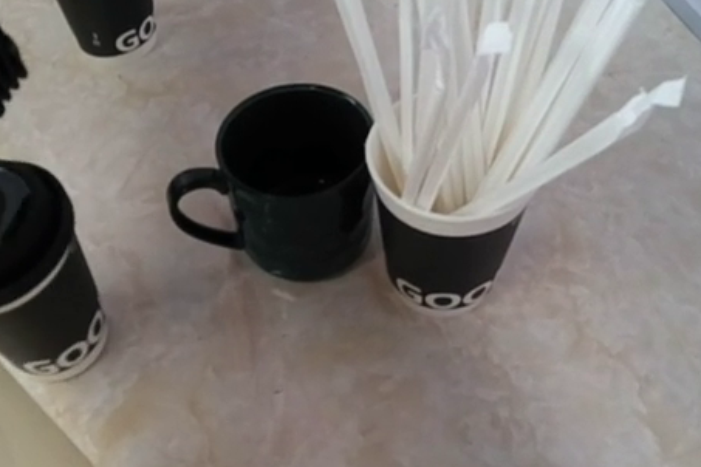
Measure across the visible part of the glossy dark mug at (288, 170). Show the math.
Real size ≈ 10.7 cm
Edges: (249, 253), (328, 87)
Apparent size = sqrt((328 - 249)^2 + (253 - 87)^2) = 184 px
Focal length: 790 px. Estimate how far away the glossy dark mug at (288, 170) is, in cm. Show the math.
Distance = focal length * real size / apparent size = 790 * 10.7 / 184 = 45.9 cm
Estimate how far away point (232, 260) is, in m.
0.491
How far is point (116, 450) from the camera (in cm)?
42.6
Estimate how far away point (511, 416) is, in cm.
42.1
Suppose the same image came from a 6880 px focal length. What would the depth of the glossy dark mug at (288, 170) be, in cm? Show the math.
Distance = focal length * real size / apparent size = 6880 * 10.7 / 184 = 400.1 cm
